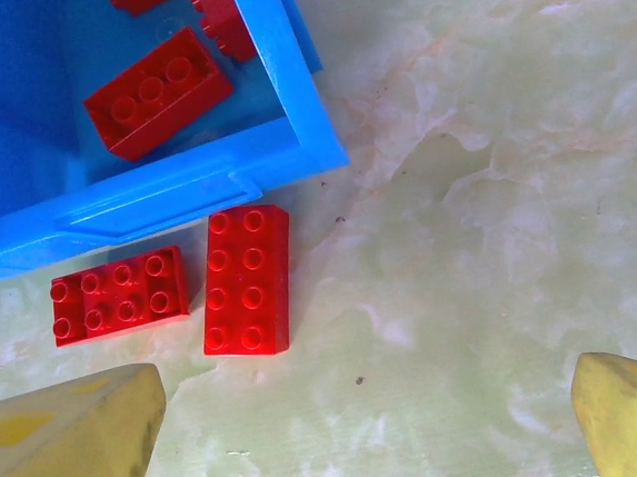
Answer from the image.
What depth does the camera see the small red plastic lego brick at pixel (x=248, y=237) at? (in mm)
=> Looks like 187 mm.
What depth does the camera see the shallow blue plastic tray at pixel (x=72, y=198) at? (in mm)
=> Looks like 165 mm.
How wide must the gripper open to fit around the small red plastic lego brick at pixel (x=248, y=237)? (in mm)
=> Something like 34 mm.
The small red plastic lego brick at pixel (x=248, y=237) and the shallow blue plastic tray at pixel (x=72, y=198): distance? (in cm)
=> Around 6.8 cm, point to point.
